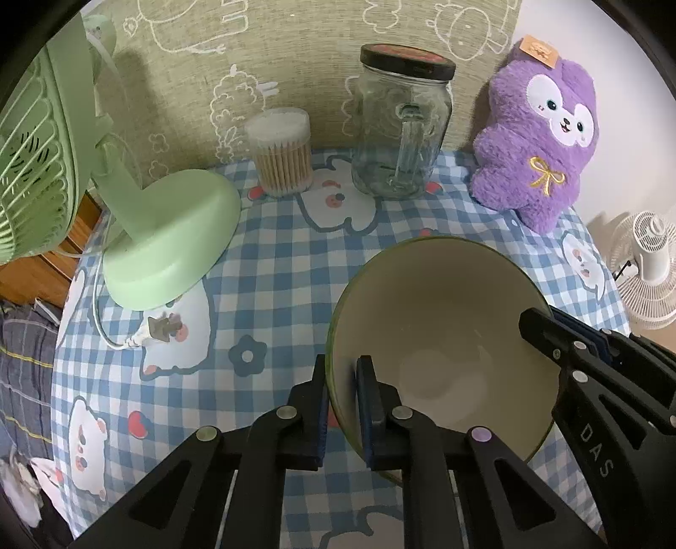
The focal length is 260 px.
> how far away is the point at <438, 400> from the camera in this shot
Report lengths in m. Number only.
0.137
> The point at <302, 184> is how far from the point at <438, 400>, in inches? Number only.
8.5
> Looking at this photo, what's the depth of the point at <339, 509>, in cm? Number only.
12.5
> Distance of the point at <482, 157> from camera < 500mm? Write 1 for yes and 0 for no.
1
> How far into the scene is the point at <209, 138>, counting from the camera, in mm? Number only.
227
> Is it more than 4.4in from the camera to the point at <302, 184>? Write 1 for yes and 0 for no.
1
